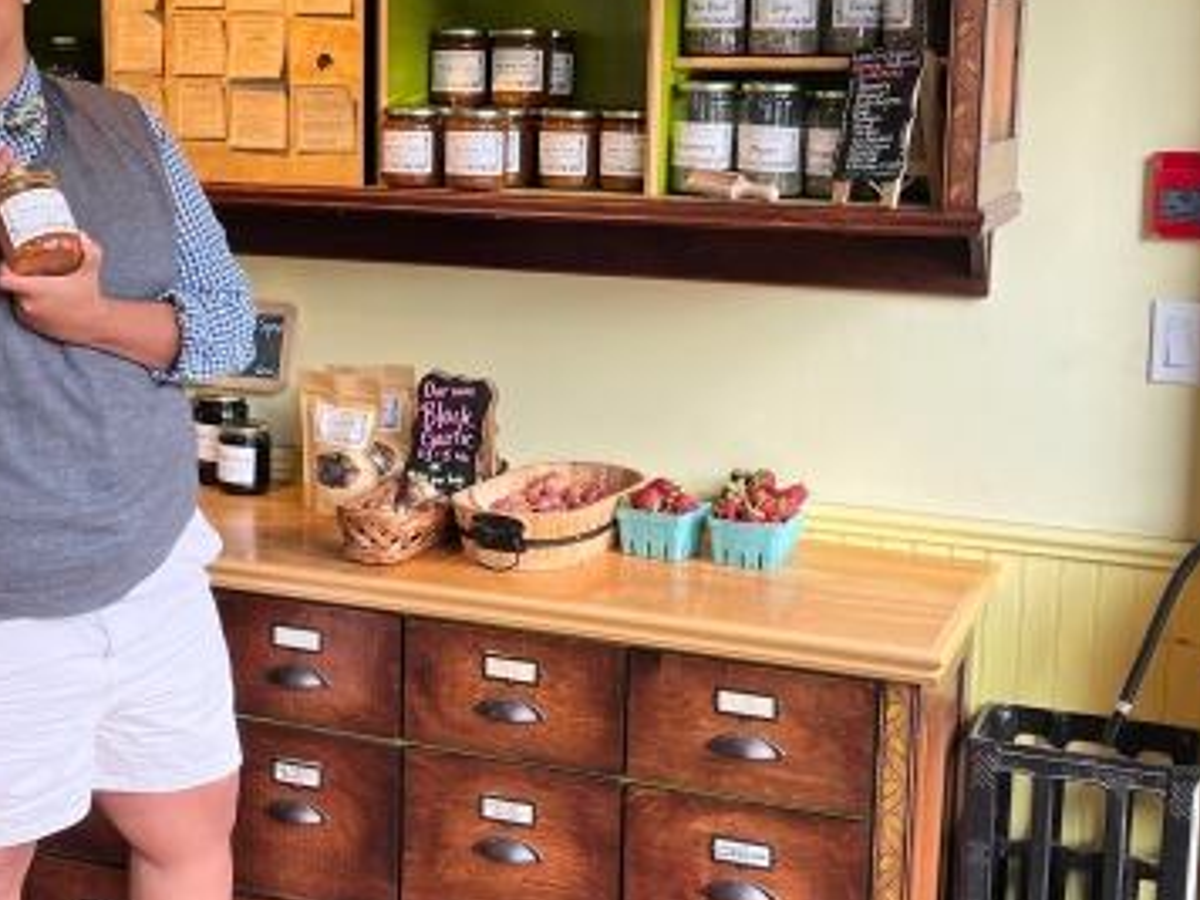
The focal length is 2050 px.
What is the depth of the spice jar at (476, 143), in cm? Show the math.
Edges: (475, 106), (475, 189)
Real size ~ 12.0 cm
Size in pixels = 189 - 106 = 83 px
Distance = focal length * real size / size in pixels = 2050 * 12.0 / 83 = 296.4 cm
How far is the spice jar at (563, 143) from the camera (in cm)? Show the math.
Edges: (567, 107), (567, 189)
Real size ~ 11.7 cm
Size in pixels = 189 - 107 = 82 px
Distance = focal length * real size / size in pixels = 2050 * 11.7 / 82 = 292.5 cm
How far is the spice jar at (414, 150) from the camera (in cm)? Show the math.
Edges: (410, 105), (410, 187)
Real size ~ 12.0 cm
Size in pixels = 187 - 105 = 82 px
Distance = focal length * real size / size in pixels = 2050 * 12.0 / 82 = 300.0 cm
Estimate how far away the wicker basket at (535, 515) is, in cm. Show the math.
Edges: (451, 500), (640, 484)
Real size ~ 26.8 cm
Size in pixels = sqrt((640 - 451)**2 + (500 - 484)**2) = 190 px
Distance = focal length * real size / size in pixels = 2050 * 26.8 / 190 = 289.2 cm
